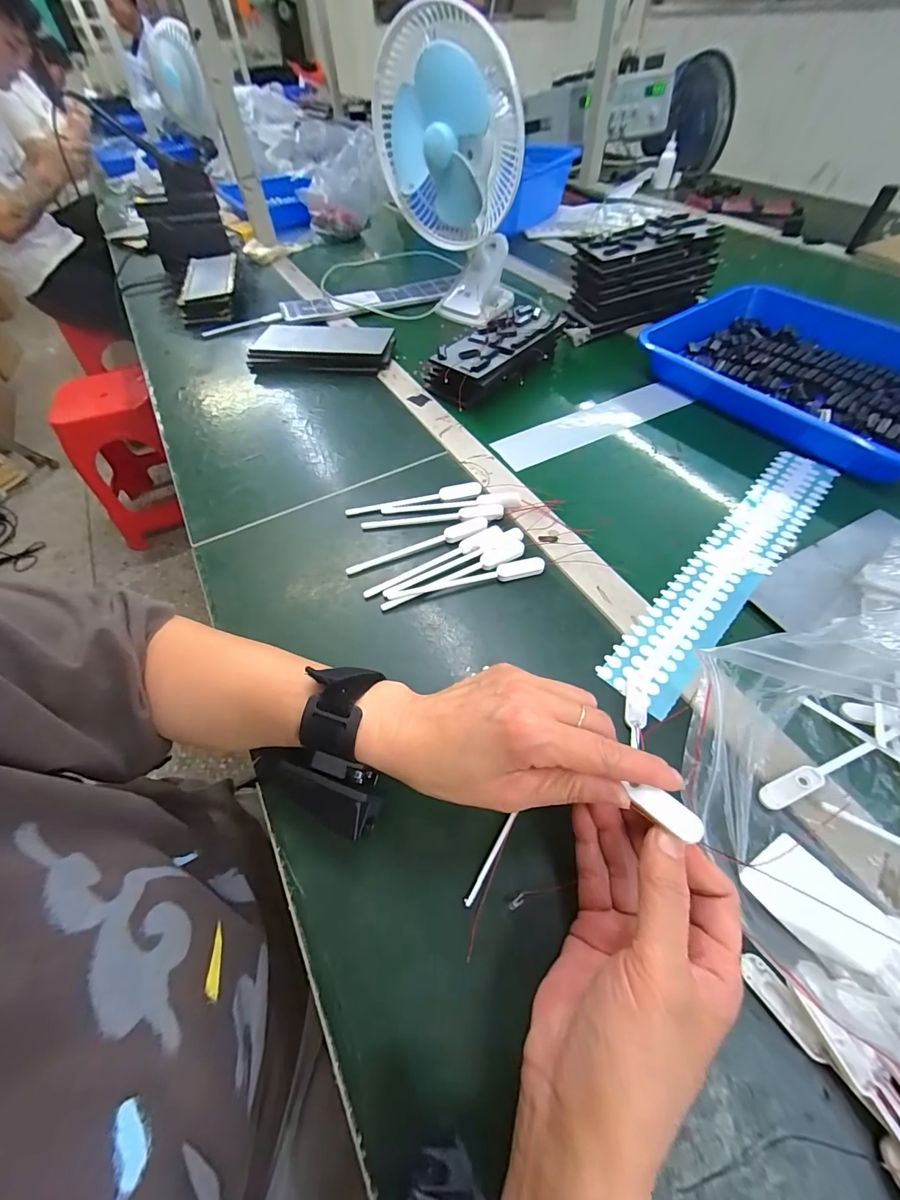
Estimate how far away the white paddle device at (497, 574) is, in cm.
39.0
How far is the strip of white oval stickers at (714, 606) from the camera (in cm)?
40.3
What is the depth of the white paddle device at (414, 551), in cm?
41.9
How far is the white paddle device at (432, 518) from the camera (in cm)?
44.3
